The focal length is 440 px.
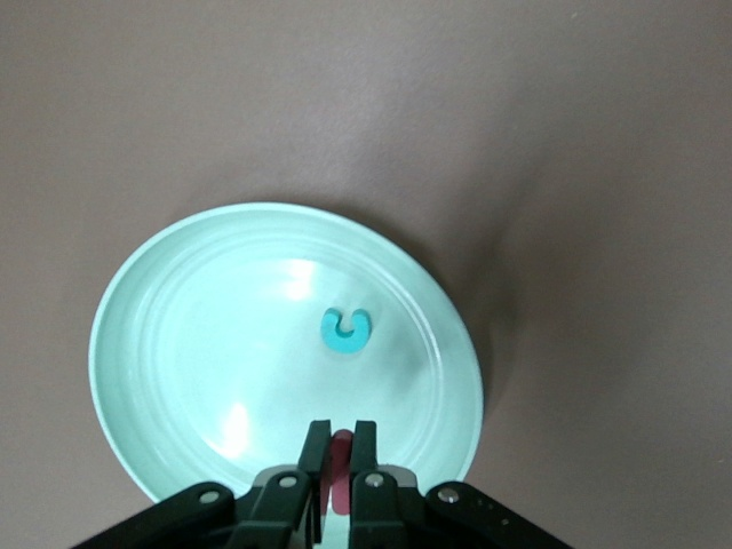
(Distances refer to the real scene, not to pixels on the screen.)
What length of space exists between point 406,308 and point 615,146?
119 millimetres

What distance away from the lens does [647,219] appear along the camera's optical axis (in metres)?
0.202

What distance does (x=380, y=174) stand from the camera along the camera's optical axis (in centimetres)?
20.9

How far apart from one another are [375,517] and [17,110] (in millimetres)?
254

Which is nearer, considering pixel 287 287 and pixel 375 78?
pixel 375 78

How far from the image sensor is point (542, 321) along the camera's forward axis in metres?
0.218

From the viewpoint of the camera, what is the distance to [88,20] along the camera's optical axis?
20.5 centimetres

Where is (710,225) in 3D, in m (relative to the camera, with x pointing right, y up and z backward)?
(0.155, 0.024, -0.200)

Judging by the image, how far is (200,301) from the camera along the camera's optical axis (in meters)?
0.227

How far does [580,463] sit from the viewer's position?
0.234m

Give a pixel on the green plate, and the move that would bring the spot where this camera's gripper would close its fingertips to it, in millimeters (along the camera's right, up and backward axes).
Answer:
(148, 344), offset (-107, 28, -69)

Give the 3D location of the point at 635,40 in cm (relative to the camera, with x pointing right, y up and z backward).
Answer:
(11.3, 10.1, -18.6)

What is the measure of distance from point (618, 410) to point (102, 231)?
0.282 metres

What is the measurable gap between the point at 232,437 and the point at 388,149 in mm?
175

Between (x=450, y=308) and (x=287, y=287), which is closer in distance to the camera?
(x=450, y=308)

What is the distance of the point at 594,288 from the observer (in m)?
0.212

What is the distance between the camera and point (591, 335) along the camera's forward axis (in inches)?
8.55

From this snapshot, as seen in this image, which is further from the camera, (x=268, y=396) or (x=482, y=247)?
(x=268, y=396)
